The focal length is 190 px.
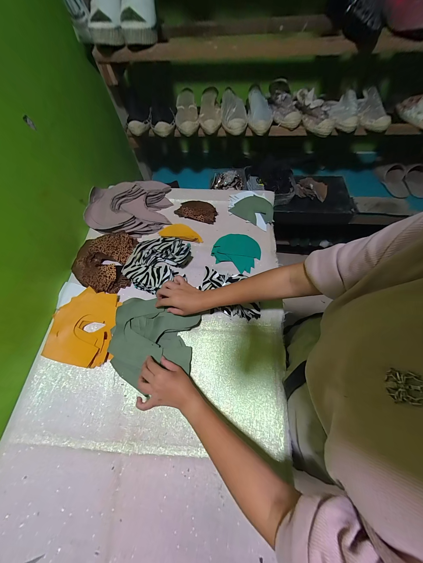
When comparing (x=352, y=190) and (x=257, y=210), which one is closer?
(x=257, y=210)

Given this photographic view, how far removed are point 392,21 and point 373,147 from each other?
0.666m

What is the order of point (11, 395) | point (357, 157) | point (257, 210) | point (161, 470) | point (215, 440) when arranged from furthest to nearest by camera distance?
1. point (357, 157)
2. point (257, 210)
3. point (11, 395)
4. point (161, 470)
5. point (215, 440)

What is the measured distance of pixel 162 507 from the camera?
1.188ft

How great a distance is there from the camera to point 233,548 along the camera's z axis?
1.091ft

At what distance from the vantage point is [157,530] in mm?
351

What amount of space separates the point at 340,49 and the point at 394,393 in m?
0.760

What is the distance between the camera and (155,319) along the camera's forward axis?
486 mm

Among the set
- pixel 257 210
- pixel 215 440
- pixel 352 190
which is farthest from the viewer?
pixel 352 190

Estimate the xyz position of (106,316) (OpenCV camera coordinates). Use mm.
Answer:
(-282, 95, 513)

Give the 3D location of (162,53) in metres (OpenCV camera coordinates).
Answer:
(-0.131, -0.608, 0.510)

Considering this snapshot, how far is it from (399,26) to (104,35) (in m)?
0.705

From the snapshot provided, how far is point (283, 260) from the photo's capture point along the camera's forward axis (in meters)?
1.409

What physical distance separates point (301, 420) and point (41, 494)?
52.1cm

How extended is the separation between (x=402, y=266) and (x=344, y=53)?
653 mm

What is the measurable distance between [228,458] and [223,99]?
96.7 cm

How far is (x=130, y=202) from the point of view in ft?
2.057

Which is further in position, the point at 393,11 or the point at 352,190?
the point at 352,190

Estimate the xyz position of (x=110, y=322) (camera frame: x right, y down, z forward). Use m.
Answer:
(-0.268, 0.109, 0.509)

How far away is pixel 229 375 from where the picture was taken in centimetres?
45.7

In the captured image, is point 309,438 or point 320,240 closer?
point 309,438

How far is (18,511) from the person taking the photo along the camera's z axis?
0.364 metres

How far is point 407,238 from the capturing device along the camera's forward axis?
0.195 m
